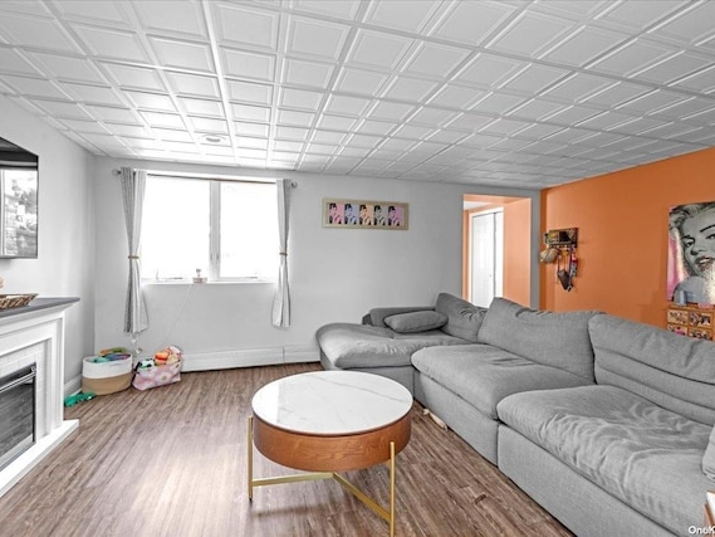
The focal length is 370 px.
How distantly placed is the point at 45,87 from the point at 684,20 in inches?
140

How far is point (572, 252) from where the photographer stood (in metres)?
5.06

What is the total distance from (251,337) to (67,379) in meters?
1.77

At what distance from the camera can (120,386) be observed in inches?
140

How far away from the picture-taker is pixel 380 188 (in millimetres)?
4906

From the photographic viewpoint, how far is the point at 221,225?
14.4 ft

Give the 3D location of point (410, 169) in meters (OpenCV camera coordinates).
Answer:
(0.64, -1.20, 4.42)

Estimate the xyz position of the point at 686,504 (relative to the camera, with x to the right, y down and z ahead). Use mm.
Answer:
(1141, 818, 1268)

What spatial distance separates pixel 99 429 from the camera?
2.75m

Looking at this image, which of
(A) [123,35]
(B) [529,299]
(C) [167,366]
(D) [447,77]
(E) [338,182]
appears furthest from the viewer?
(B) [529,299]

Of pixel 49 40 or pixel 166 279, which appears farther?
pixel 166 279

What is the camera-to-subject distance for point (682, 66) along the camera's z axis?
2059 millimetres

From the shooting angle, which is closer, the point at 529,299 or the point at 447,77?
the point at 447,77

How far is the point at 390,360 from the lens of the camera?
334cm

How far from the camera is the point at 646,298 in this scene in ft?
13.4

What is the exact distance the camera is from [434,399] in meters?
2.99

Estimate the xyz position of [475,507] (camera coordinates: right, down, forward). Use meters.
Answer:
(0.61, 1.23, 1.88)

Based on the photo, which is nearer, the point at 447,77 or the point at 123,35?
the point at 123,35

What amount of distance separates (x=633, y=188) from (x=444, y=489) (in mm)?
4136

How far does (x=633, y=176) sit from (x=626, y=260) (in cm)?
98

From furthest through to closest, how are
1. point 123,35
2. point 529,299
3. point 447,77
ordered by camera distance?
1. point 529,299
2. point 447,77
3. point 123,35

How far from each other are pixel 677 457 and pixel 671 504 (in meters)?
0.28

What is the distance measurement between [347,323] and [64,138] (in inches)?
133
